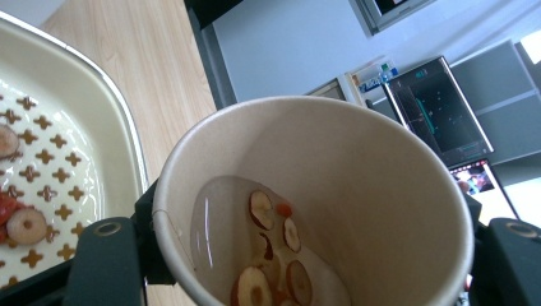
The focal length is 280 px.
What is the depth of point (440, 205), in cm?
7.5
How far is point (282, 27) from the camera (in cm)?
157.2
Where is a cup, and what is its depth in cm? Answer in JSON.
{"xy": [356, 158], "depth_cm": 10.3}
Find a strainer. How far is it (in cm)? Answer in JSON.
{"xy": [77, 120], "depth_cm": 14.9}
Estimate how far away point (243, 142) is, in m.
0.102
